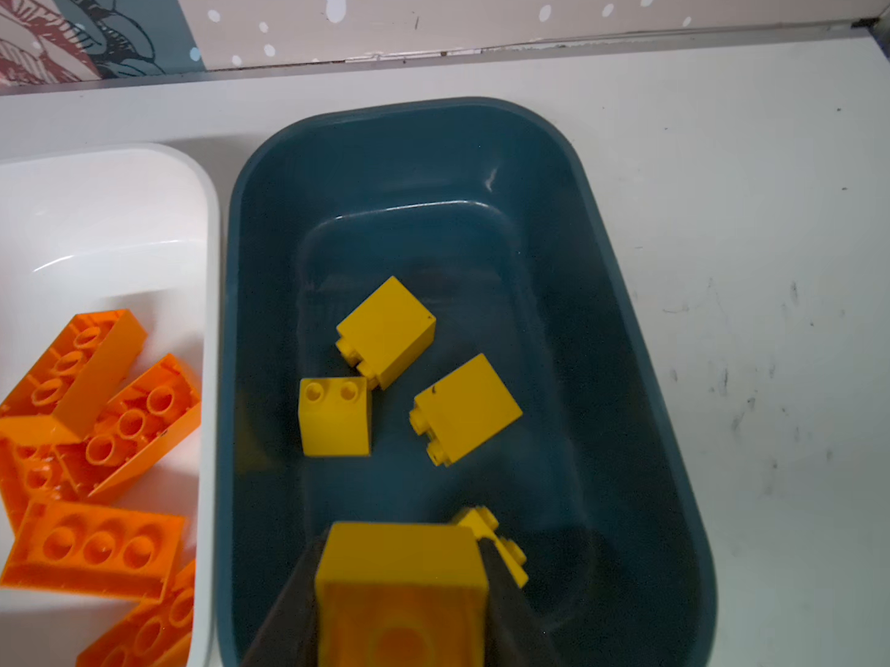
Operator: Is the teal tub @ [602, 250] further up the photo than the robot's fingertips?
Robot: yes
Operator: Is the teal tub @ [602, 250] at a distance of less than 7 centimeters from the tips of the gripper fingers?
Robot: no
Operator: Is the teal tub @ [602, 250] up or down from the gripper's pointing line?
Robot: up
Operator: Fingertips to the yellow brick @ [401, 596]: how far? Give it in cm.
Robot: 2.0
